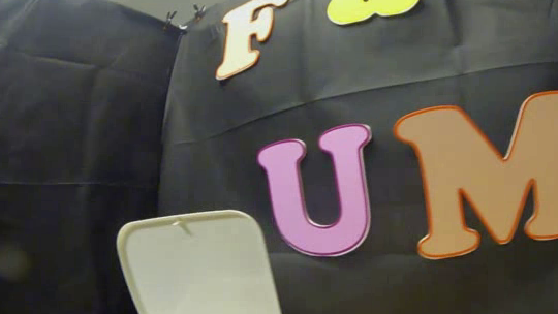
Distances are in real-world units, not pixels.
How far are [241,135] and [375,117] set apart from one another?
401 millimetres

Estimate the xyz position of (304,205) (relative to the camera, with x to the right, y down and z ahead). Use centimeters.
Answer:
(5.8, 12.2, 76.5)

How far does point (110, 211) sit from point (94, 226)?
7.6cm

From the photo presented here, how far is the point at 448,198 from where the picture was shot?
22.32 inches

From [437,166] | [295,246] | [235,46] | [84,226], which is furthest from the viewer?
[235,46]

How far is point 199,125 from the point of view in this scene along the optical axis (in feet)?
3.619

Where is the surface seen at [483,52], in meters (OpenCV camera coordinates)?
(0.379, -0.269, 0.573)

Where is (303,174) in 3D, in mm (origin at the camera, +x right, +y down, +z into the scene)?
(56, 43, 782)

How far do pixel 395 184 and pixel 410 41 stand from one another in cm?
36.6

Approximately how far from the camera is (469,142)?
1.832 ft

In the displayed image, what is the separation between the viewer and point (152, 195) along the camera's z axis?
3.750 feet

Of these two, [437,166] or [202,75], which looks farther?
[202,75]

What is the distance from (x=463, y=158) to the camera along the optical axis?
1.839 ft

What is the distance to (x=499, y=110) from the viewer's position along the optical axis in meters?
0.534

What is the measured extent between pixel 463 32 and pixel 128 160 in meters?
1.029

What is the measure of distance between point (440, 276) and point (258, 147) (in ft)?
1.892

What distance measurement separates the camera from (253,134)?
928mm

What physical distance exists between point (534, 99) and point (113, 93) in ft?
3.799

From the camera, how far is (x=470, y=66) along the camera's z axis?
585mm

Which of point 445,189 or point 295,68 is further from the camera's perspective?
point 295,68

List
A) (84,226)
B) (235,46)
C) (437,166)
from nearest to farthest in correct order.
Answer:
(437,166) → (84,226) → (235,46)

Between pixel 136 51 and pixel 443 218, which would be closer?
pixel 443 218

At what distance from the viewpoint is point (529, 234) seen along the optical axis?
463 mm
